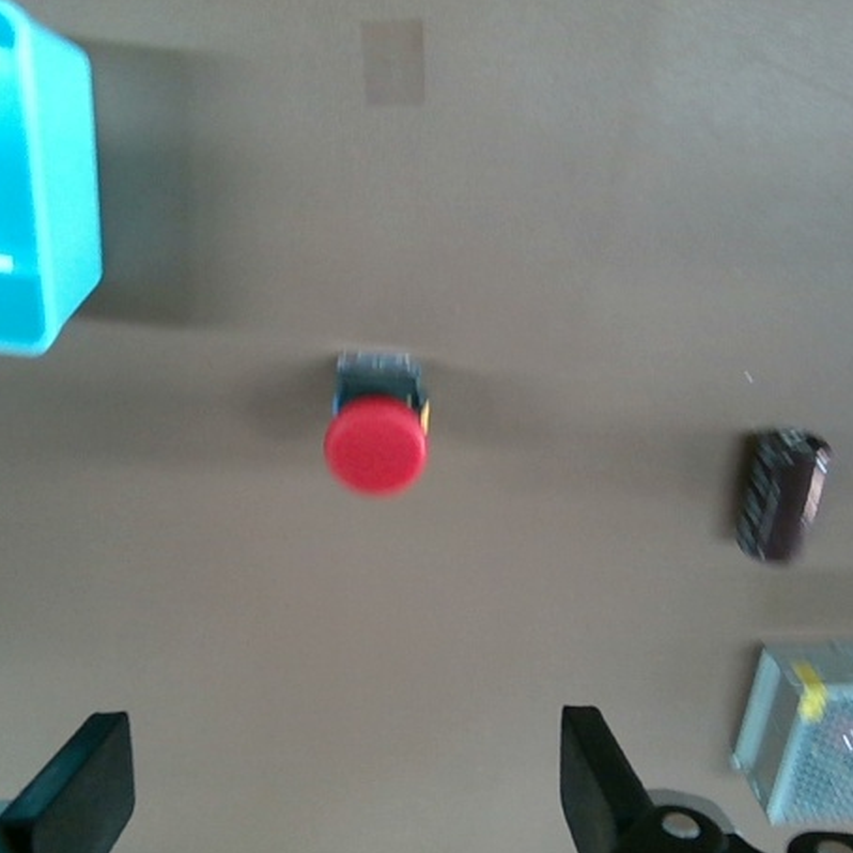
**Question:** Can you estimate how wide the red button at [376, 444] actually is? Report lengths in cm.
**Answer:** around 3.8 centimeters

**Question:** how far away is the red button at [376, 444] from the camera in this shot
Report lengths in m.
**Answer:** around 0.280 meters

